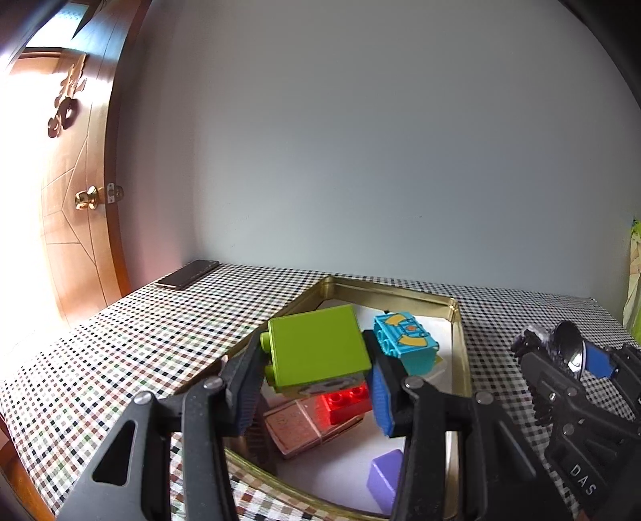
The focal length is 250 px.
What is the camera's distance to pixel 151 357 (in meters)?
0.230

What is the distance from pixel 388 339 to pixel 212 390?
15.1 cm

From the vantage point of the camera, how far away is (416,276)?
0.495 m

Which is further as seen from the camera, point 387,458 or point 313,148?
point 313,148

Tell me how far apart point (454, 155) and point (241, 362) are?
526 mm

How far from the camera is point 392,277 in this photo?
50.2 cm

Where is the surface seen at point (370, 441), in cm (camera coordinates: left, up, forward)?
(-4.2, -12.7, 15.4)

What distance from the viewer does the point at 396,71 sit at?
36.4cm

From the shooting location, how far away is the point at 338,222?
0.484m

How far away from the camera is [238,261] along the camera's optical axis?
55.3cm

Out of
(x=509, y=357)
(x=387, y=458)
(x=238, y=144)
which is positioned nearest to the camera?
(x=387, y=458)

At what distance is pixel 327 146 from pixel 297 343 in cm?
43.8

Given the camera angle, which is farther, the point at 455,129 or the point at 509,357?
the point at 455,129

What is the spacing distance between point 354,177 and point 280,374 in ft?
1.415

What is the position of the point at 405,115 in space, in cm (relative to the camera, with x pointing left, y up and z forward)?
(-18.3, 32.4, 39.8)

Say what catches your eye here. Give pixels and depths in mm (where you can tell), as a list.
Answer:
- purple block [385,477]: 92 mm
- lime green block [319,347]: 109 mm
- wooden door [68,200]
- teal printed block [407,341]: 184 mm
- dark phone [188,275]: 461 mm
- red studded brick [347,405]: 151 mm

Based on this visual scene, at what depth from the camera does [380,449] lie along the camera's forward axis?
0.484ft

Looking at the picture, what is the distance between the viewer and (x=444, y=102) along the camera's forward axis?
36.7 cm
